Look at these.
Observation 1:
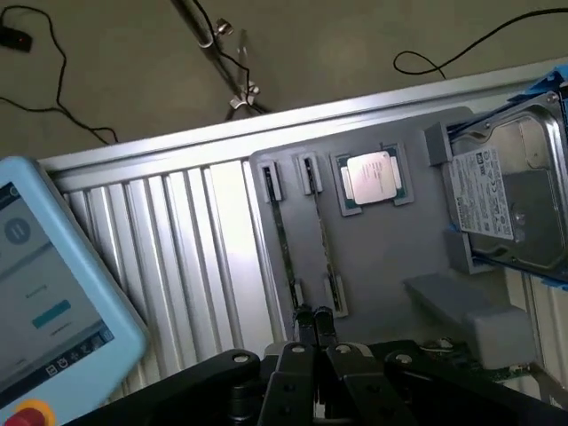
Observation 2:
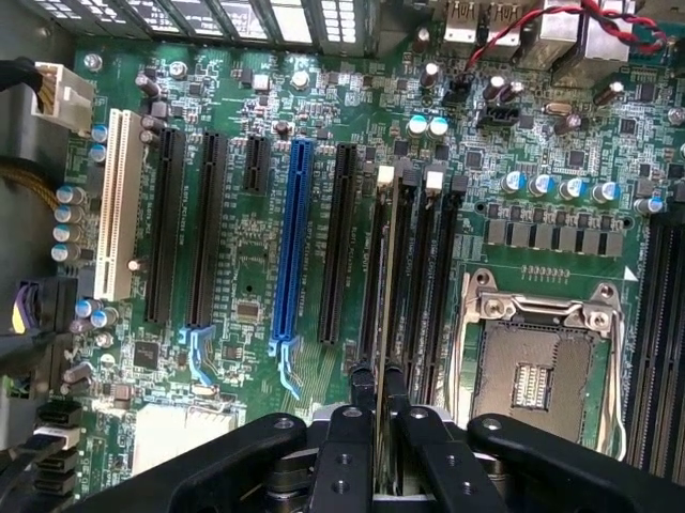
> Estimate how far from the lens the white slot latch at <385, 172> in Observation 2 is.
Around 18 centimeters.
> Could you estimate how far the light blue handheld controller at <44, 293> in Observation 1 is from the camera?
Around 30 centimeters.
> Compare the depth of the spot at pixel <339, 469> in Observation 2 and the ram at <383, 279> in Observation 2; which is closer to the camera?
The spot at pixel <339, 469> in Observation 2.
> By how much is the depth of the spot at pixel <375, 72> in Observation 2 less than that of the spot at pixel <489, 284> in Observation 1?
13 centimeters.
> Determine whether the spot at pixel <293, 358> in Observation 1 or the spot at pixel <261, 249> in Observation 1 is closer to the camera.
The spot at pixel <293, 358> in Observation 1.
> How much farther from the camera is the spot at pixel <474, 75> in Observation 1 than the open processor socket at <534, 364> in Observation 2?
13 centimeters.
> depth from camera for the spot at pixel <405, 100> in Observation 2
Around 19 centimeters.
